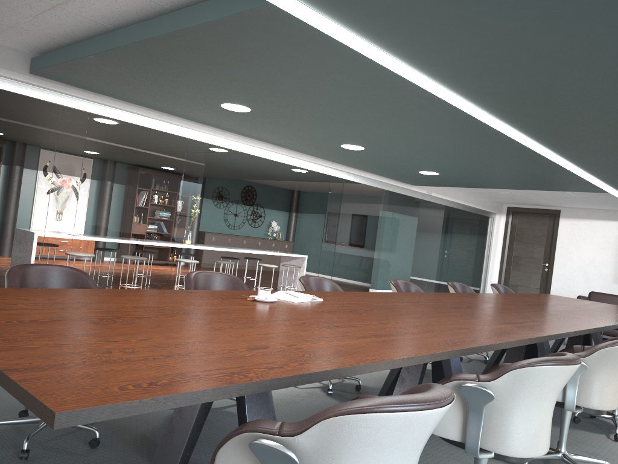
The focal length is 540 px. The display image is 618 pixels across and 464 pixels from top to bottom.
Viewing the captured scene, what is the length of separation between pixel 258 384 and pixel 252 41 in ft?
6.70

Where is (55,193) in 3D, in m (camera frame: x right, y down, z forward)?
(-2.13, -0.32, 4.50)

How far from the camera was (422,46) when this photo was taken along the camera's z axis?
256 cm

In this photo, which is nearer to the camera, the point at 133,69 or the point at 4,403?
the point at 4,403

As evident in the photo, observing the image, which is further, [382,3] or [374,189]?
[374,189]

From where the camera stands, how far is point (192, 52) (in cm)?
311

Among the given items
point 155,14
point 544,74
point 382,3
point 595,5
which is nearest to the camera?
point 595,5

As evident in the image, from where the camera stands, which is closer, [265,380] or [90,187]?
[265,380]

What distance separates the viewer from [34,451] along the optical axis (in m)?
2.30

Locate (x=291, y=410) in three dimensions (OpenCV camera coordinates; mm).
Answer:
(-104, 1081, 3243)

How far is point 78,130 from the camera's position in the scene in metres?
4.60

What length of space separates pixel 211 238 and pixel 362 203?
18.9ft

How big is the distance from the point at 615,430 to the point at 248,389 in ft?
11.3

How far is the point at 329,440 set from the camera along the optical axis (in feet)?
3.60

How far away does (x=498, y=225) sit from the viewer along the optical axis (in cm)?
1090

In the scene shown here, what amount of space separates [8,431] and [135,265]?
8.94 feet

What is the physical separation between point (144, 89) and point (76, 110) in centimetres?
78

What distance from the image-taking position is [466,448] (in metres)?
1.89

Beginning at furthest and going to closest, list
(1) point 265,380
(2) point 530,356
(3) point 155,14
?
(2) point 530,356 → (3) point 155,14 → (1) point 265,380

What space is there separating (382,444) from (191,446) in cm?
107

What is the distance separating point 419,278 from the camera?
29.5ft

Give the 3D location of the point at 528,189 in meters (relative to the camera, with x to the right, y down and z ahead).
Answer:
(2.92, -0.56, 7.10)

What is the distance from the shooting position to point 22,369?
1.14 meters
